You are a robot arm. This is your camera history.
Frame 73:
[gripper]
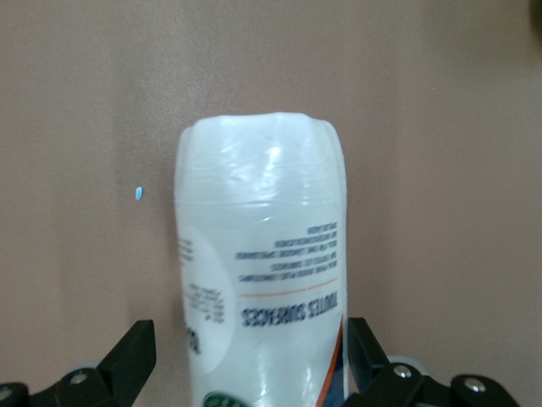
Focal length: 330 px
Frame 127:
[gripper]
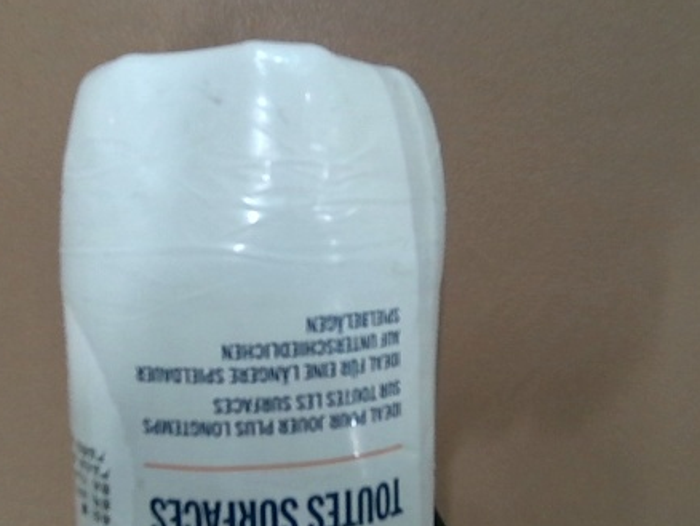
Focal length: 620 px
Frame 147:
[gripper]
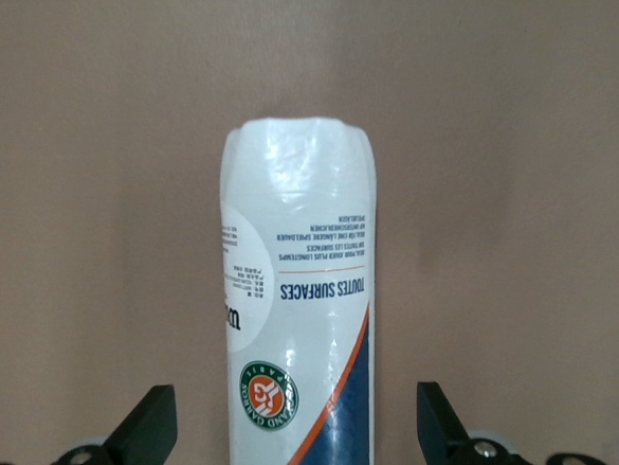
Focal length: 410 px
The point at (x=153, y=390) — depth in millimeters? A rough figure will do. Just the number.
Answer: 142
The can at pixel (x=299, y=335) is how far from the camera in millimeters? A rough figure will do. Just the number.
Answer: 168
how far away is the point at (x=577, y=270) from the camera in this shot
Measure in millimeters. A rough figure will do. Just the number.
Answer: 239
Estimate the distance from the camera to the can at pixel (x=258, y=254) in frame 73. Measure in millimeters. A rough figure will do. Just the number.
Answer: 118
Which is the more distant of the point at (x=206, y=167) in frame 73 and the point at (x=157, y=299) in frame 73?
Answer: point at (x=157, y=299) in frame 73
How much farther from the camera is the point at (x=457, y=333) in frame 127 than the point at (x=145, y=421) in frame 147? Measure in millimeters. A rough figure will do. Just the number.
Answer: 47
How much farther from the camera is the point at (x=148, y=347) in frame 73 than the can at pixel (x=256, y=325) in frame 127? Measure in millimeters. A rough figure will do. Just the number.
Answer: 51
